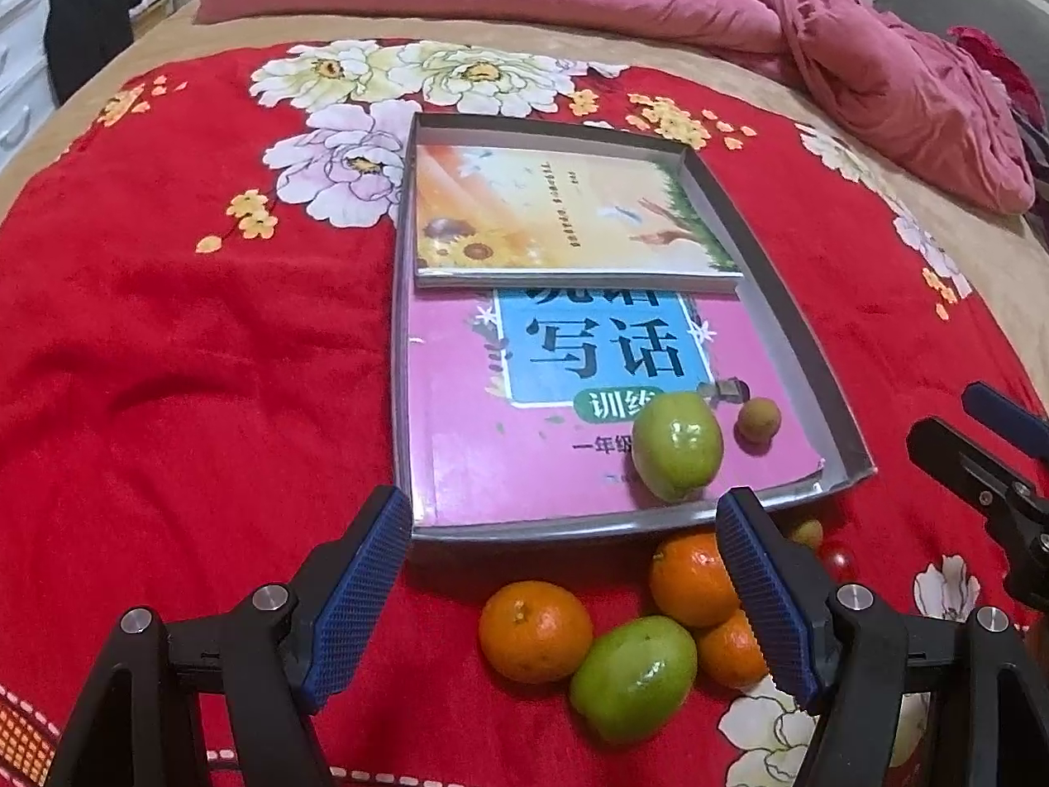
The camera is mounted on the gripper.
### How wide is the green fruit @ 676,447 where the fingers would close on it? I need it in cm. Leave out the unit.
4.1

### Which sits closer to the camera, the small brown fruit @ 759,420 or the grey tray, in this frame?
small brown fruit

### Need depth of the pink book from the camera. I need it in cm. Leave out the unit.
22.6

### Can you estimate how far the grey tray @ 788,323 is from the pink book @ 488,431? I need it in cm. Leave out the unit.
19.3

